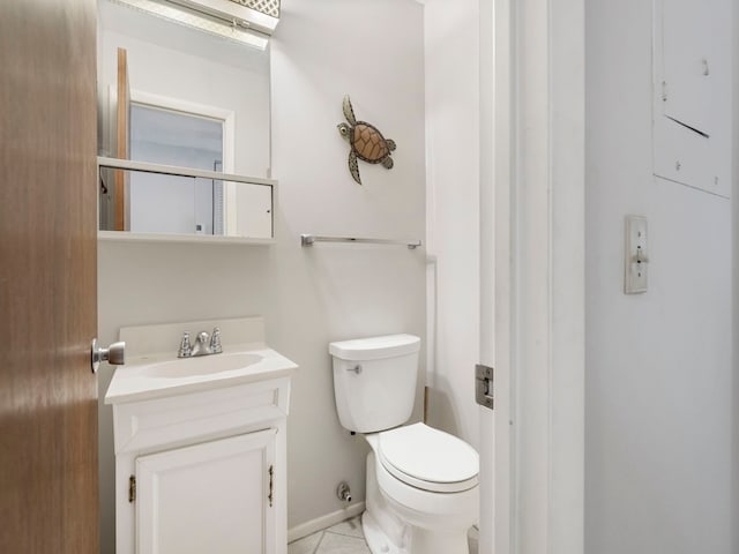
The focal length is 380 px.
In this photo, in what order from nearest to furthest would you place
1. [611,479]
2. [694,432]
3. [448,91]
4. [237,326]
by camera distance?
[611,479], [694,432], [237,326], [448,91]

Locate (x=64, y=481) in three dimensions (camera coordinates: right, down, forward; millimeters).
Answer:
(-379, 254, 468)

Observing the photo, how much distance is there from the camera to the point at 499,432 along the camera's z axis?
536 millimetres

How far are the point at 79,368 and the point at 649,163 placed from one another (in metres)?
0.97

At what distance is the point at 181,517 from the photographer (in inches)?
42.6

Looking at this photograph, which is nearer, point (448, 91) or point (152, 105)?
point (152, 105)

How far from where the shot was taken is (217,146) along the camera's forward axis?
149 cm

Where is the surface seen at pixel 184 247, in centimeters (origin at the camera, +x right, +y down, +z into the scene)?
(-69, -11, 140)

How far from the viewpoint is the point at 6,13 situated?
1.00 ft

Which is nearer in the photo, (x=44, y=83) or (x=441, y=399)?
(x=44, y=83)

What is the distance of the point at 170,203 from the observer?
134cm

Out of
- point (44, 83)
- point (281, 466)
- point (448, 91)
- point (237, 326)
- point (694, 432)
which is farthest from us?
point (448, 91)

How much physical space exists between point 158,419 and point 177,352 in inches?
14.4

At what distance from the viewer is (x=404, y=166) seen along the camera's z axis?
1.91 meters

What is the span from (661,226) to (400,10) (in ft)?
5.79

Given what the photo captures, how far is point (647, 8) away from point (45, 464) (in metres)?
1.07

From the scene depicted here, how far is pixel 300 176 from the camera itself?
5.34ft

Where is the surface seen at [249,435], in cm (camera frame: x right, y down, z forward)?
(-37, 49, 118)

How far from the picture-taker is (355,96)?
1.76m

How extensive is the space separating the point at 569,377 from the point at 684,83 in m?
0.64

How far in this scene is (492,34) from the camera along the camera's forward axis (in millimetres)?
551

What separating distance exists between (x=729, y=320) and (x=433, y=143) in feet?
4.56

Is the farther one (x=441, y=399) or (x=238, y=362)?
(x=441, y=399)
